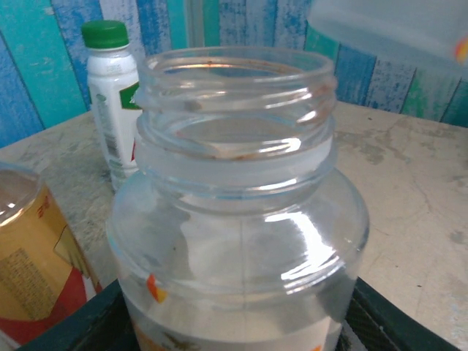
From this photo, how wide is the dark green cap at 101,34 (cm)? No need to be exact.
4 cm

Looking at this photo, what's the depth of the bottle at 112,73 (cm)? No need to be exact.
27 cm

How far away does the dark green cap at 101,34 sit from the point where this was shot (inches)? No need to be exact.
10 in

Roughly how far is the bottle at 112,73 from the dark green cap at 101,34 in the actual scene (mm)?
33 mm

